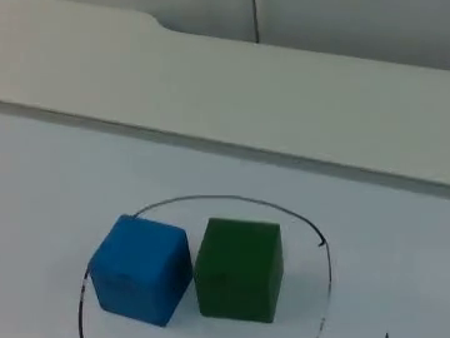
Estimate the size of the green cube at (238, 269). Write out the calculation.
Actual size ≈ 6.5 cm
Edges: (234, 318), (243, 222)
Size in the image = √((243 − 234)² + (318 − 222)²) = 96 px
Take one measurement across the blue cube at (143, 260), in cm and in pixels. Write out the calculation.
Actual size ≈ 6.6 cm
Edges: (128, 316), (154, 221)
Size in the image = √((154 − 128)² + (316 − 221)²) = 98 px
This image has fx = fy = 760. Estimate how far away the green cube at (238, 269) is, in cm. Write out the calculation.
Distance from the camera = focal length × actual size / size in the image = 760 × 6.5 / 96 = 51.5 cm
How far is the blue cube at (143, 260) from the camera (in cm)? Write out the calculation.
Distance from the camera = focal length × actual size / size in the image = 760 × 6.6 / 98 = 51.2 cm
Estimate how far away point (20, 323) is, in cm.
52.8
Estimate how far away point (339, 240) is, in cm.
56.9
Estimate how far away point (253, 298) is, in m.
0.495
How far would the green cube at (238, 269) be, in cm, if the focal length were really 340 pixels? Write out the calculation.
Distance from the camera = focal length × actual size / size in the image = 340 × 6.5 / 96 = 23.0 cm
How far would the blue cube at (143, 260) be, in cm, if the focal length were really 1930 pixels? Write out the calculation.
Distance from the camera = focal length × actual size / size in the image = 1930 × 6.6 / 98 = 130.0 cm
